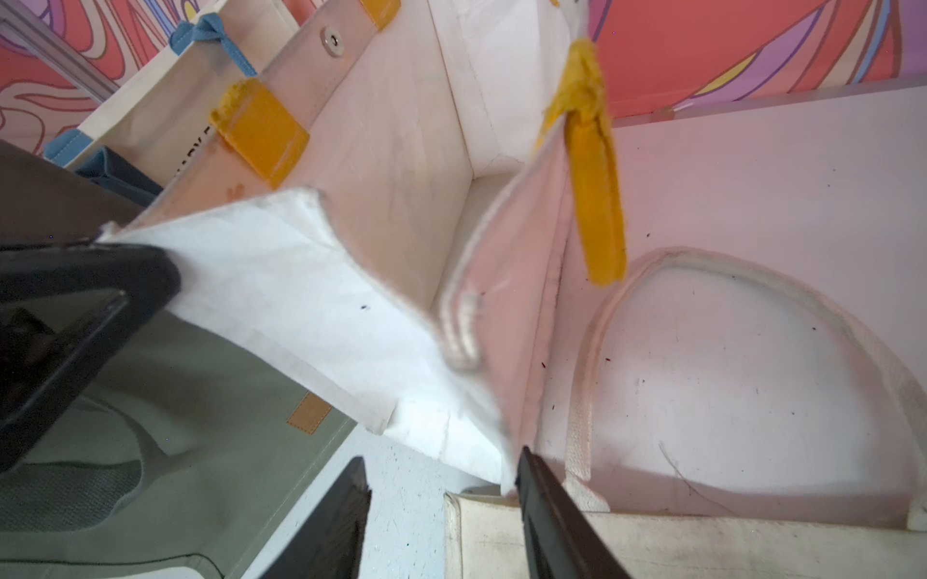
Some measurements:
Input: Gripper frame: the fabric at <252, 121>'s up/down offset from the tool axis?
Output: Up 8.6 cm.
Input: Gripper frame: the canvas bag at <661, 545>'s up/down offset from the tool axis?
Output: Down 15.2 cm.
Input: How far is the canvas bag at <661, 545> in front of your fingers, counting only the direction they point?
Output: 6.1 cm.
